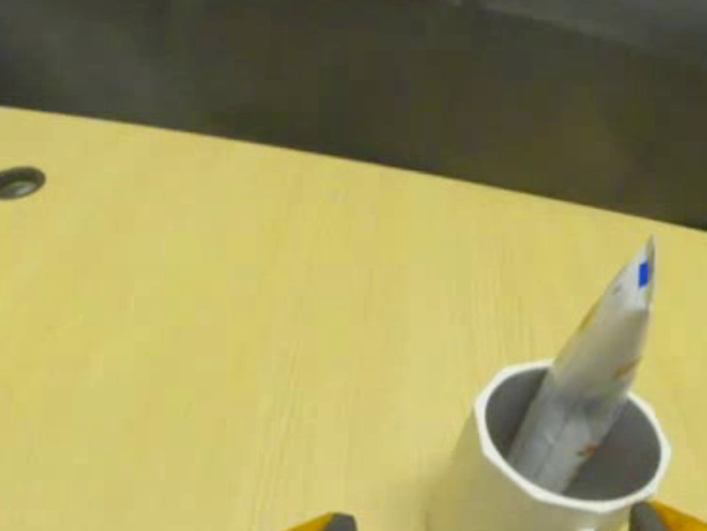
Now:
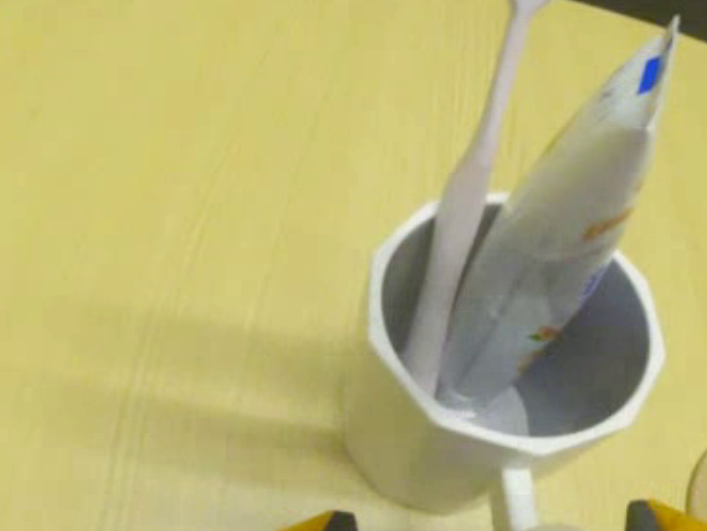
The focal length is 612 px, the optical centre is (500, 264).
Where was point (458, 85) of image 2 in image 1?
[487, 273]
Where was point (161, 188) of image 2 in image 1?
[261, 359]
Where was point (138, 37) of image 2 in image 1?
[203, 230]
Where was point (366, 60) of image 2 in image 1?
[407, 255]
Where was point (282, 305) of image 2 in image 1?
[389, 451]
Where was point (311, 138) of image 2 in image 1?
[380, 320]
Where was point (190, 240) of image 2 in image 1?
[298, 401]
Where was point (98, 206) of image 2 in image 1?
[205, 372]
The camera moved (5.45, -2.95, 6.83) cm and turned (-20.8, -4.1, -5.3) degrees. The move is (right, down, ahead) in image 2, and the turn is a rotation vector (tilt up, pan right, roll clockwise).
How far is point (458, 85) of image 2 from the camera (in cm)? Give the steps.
Match in image 1: (487, 273)
Lens distortion: too large to triangulate
Depth by eye ≈ 35.8 cm
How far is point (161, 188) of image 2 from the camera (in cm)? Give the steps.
Match in image 1: (261, 359)
Lens distortion: too large to triangulate
Depth by eye ≈ 26.6 cm
